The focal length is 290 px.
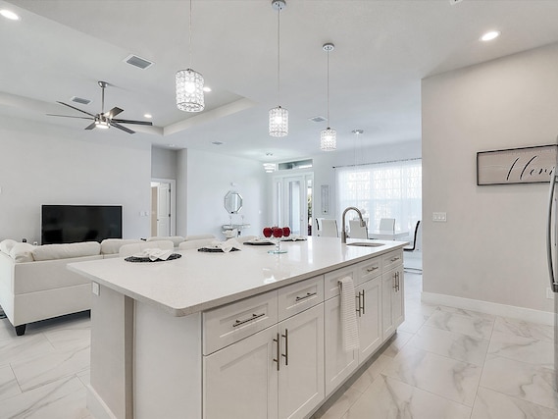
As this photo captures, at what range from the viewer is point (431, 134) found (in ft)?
11.8

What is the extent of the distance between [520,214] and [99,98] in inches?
234

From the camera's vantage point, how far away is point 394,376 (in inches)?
80.4

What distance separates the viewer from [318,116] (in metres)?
5.03

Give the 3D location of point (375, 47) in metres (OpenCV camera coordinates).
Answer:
(0.97, -1.63, 2.88)

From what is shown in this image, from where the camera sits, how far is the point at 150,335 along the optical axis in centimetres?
130

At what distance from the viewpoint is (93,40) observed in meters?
3.05

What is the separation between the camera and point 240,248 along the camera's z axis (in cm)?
245

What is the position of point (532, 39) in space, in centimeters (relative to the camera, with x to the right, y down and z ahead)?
(248, -165, 277)

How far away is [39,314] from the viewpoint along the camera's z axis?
9.33 ft

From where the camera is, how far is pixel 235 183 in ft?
28.8

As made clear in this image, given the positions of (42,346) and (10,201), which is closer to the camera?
(42,346)

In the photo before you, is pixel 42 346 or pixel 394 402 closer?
pixel 394 402

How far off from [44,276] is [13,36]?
246 centimetres

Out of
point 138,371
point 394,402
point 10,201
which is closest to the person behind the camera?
point 138,371

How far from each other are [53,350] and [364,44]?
13.1ft

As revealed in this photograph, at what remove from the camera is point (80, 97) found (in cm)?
461

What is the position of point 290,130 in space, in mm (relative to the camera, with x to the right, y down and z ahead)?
(243, -1638, 5923)

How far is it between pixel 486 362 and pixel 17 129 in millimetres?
7532

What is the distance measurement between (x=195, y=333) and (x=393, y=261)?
200cm

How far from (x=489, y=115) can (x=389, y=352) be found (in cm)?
279

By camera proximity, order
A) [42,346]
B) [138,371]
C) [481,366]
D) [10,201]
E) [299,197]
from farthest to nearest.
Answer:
[299,197] → [10,201] → [42,346] → [481,366] → [138,371]

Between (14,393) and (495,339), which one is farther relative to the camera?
(495,339)
